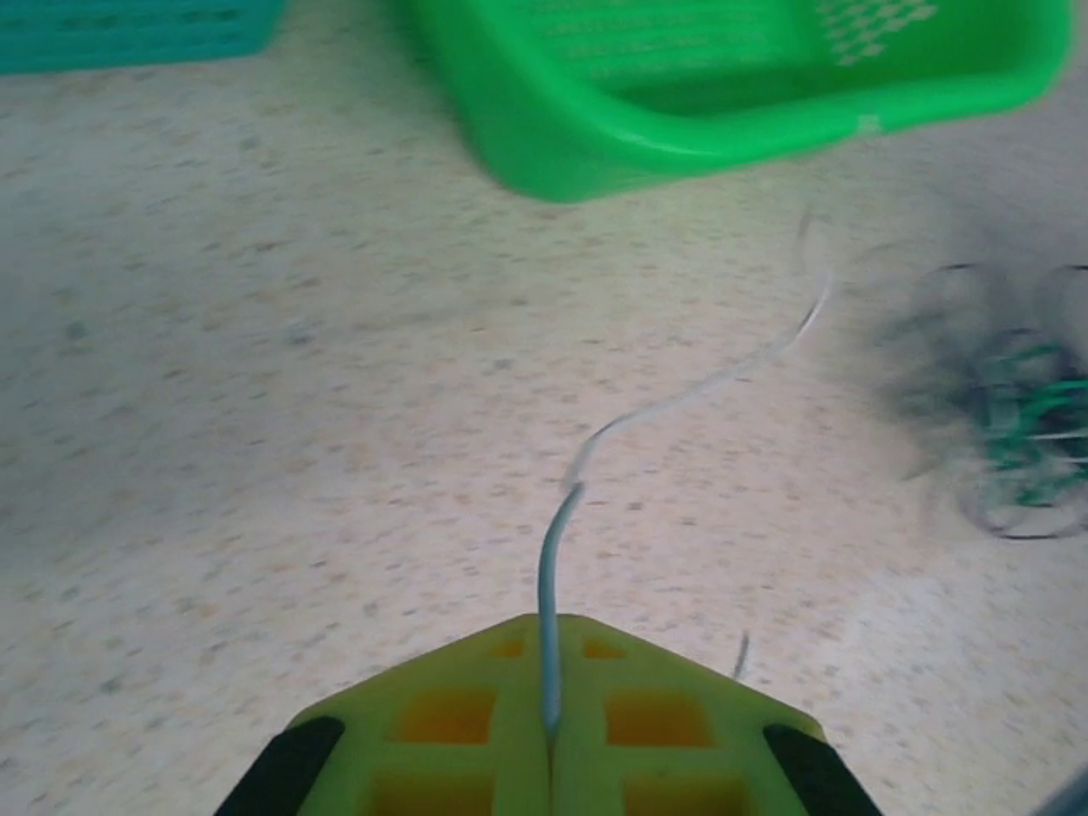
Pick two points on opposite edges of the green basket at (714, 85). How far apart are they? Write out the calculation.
Physical size ≈ 21.3 cm
Edges: (451, 101), (1029, 101)
Size in the image = 1029 - 451 = 578 px
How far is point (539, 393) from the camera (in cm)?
25.0
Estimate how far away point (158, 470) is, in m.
0.20
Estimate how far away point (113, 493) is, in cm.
19.4
